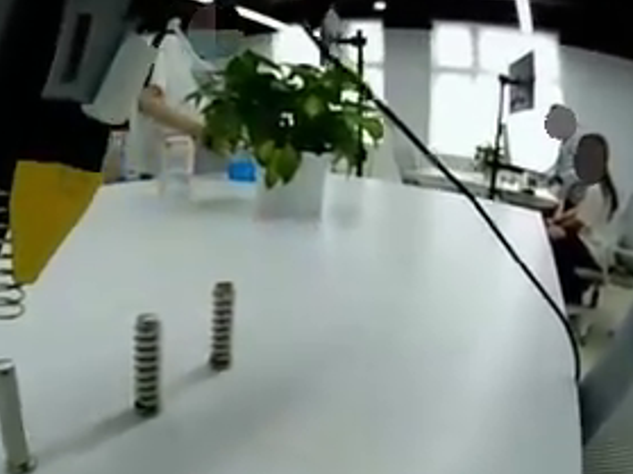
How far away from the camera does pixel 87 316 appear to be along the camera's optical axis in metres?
0.371

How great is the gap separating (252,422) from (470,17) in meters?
5.872

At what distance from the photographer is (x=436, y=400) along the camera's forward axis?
0.302 metres

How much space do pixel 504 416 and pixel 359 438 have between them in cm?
11.3

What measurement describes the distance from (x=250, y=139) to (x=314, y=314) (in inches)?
20.98

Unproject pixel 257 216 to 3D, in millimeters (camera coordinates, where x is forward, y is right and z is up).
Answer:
(920, -112, 39)

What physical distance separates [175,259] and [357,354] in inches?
11.66

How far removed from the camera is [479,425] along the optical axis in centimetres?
27.7

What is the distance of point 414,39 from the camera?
17.854 feet

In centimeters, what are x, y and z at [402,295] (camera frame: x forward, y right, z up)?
(52.0, 9.6, -6.1)

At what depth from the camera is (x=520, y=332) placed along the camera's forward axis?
0.449m

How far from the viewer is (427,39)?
537.3 centimetres

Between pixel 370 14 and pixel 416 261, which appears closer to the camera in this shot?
pixel 416 261

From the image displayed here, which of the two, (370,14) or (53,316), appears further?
(370,14)

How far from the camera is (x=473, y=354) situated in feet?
1.259

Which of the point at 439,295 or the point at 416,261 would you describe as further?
the point at 416,261

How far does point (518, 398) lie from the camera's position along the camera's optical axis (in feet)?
1.040

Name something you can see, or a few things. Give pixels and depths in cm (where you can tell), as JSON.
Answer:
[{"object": "potted plant", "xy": [296, 121], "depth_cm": 87.2}, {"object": "bare pin", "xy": [7, 413], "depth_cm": 16.6}, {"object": "spring", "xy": [5, 284]}]
